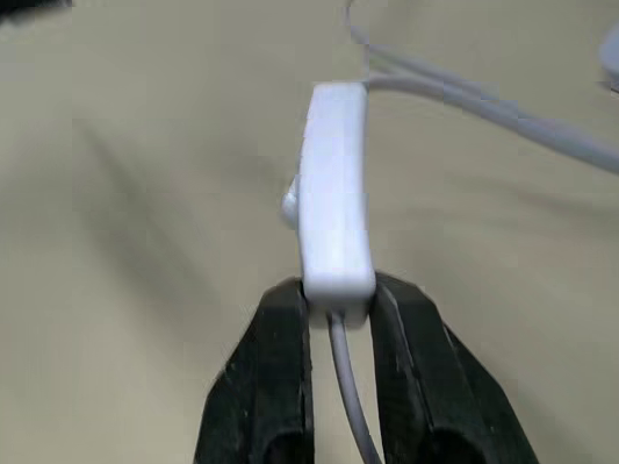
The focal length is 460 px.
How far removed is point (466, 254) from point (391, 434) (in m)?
0.11

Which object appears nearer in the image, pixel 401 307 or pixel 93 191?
pixel 401 307

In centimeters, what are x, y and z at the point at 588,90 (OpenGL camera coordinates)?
(12.1, 6.2, -20.6)

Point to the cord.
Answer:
(481, 102)

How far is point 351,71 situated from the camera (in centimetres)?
25.9

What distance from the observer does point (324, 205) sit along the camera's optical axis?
9.4 cm

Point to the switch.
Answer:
[336,192]

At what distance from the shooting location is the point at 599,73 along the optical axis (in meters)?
0.21

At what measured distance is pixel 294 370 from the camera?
0.07m

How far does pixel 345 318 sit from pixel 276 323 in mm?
22

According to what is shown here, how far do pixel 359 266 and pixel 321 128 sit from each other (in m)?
0.03

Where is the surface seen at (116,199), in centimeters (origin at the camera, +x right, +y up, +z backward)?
(-11.6, 2.0, -27.2)

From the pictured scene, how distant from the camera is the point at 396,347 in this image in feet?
0.24

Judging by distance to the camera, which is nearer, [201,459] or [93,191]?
[201,459]

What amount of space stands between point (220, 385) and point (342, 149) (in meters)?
0.06

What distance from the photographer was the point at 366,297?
0.09m

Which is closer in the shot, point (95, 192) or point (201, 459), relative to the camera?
point (201, 459)

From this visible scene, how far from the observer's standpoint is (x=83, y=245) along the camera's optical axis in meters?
0.26

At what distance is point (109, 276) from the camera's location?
236 millimetres
